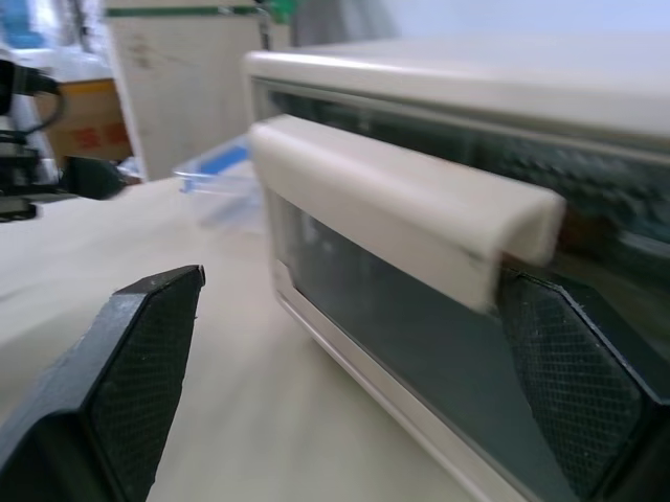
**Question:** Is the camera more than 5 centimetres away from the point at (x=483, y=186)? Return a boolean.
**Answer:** True

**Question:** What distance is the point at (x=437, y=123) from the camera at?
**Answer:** 13.4 centimetres.

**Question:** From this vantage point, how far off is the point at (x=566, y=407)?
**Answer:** 7.0 centimetres.

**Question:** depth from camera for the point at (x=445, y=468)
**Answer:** 20.0 centimetres.

